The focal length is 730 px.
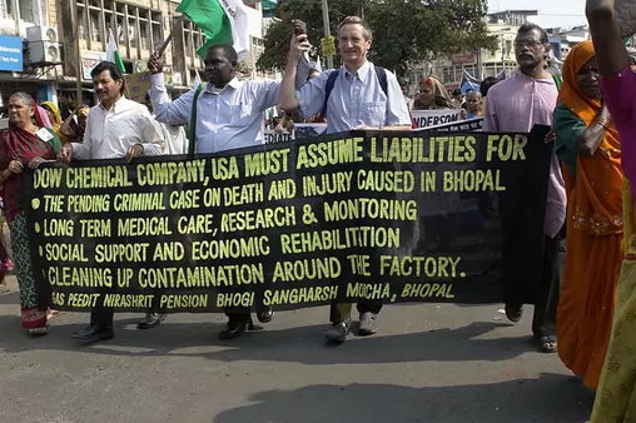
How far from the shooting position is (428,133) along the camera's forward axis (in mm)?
4578

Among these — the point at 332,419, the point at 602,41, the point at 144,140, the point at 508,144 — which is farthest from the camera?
the point at 144,140

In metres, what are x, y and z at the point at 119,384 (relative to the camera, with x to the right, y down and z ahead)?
(-1.15, 1.01, 4.16)

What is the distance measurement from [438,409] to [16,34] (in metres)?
27.0

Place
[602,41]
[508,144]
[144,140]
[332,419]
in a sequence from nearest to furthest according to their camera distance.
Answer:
1. [602,41]
2. [332,419]
3. [508,144]
4. [144,140]

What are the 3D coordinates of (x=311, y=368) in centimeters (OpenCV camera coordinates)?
(-4, 93, 429)

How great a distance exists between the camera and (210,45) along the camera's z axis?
5.15 m

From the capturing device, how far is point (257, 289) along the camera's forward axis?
4747mm

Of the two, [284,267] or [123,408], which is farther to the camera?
[284,267]

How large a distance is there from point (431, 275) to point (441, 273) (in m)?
0.06

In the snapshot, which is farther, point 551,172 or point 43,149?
point 43,149

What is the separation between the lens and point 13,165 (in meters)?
5.12

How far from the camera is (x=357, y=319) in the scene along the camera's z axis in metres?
5.31

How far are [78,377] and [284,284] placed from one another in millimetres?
1396

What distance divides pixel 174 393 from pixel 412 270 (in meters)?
1.65

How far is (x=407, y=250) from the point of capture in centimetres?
460

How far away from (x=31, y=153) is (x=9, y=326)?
1388 millimetres

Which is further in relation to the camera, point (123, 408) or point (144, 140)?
point (144, 140)

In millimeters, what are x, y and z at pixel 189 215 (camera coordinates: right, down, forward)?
(-859, 30, 4830)

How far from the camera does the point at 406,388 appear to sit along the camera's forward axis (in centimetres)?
392

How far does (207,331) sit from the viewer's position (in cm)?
519

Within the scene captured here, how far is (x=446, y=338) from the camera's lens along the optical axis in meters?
4.78

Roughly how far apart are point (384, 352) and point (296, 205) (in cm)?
108
